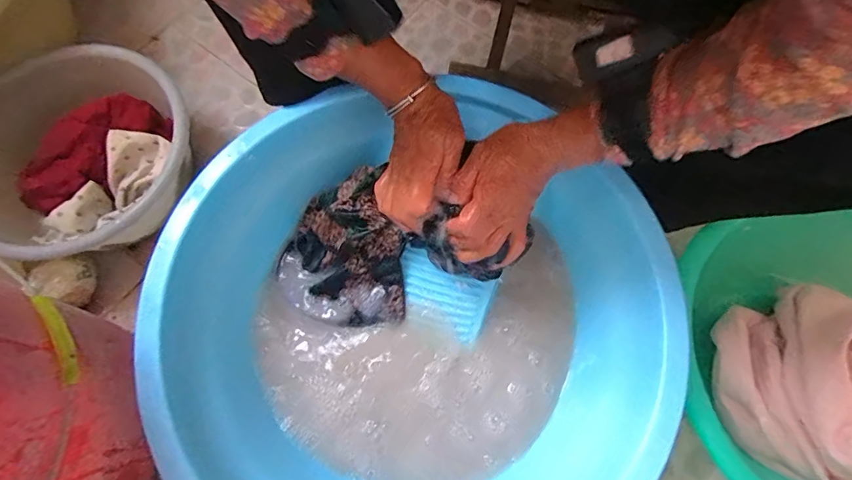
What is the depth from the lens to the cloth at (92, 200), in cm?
53.3
